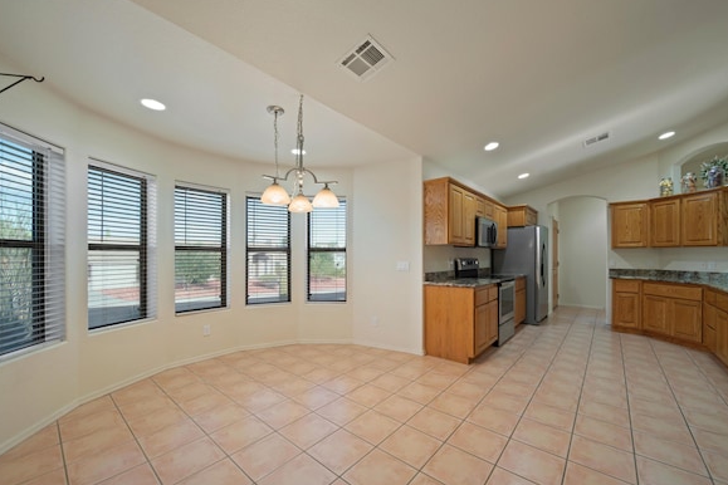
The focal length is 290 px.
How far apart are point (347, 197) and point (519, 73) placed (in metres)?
2.63

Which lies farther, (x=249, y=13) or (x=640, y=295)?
(x=640, y=295)

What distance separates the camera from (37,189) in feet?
8.05

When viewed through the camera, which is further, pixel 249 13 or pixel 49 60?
pixel 49 60

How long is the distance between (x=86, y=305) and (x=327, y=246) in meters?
2.65

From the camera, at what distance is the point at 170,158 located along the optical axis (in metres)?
3.46

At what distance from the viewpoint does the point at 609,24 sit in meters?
1.95

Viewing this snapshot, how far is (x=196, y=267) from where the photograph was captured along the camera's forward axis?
146 inches

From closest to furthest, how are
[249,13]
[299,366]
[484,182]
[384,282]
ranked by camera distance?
[249,13], [299,366], [384,282], [484,182]

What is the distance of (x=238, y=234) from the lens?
13.2 feet

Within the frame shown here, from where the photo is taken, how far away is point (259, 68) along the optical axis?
206 centimetres

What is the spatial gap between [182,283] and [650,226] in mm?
7068

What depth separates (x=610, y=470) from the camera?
171cm

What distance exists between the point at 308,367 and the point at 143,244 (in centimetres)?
228

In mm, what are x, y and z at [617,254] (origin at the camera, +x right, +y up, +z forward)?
(4658, -229, 5177)

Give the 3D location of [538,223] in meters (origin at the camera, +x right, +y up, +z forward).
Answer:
(3.83, 0.41, 6.26)

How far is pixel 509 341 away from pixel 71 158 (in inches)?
219

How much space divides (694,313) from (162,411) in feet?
21.5

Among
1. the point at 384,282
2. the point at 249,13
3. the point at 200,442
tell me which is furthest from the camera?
the point at 384,282

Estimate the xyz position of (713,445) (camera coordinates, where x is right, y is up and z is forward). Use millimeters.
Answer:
(2427, -1412, 1896)

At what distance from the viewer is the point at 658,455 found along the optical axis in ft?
5.97

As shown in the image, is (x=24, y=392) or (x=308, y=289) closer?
(x=24, y=392)

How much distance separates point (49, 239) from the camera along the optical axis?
8.18ft
